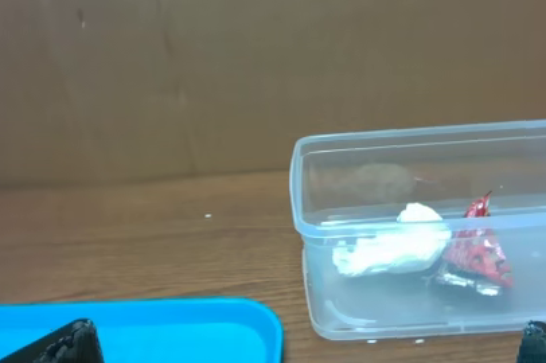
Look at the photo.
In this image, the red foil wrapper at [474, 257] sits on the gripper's right.
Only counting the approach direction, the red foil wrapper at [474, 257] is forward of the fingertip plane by 0.178 m.
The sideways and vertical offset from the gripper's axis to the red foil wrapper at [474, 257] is 0.113 m right and 0.098 m down.
